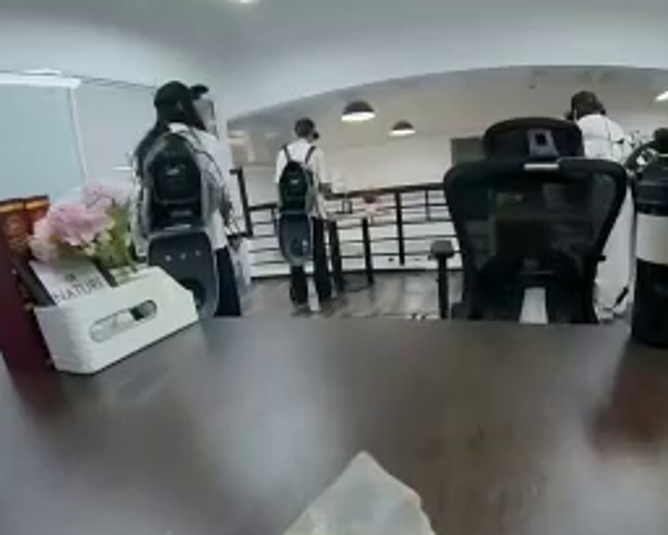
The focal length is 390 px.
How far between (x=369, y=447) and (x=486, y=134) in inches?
42.92

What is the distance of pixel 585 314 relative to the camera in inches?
44.95

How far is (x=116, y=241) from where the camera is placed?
608 millimetres

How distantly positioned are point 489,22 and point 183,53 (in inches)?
126.76

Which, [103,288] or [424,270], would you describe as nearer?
[103,288]

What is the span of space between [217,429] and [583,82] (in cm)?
545.7

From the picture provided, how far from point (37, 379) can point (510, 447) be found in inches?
25.85

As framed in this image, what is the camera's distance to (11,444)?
333mm

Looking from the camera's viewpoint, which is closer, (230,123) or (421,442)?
(421,442)

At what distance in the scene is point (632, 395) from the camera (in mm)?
288

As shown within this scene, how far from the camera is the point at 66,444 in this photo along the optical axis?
323 millimetres

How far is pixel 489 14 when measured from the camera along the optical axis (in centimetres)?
376.3

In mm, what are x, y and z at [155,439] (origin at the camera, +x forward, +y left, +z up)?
(319, 166, -149)

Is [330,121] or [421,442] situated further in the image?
[330,121]

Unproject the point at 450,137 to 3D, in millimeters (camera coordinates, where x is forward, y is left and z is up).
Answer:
(4937, -1426, 1677)

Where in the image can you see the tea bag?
[358, 512]

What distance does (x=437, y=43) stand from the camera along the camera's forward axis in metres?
4.011

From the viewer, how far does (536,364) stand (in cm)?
37.5
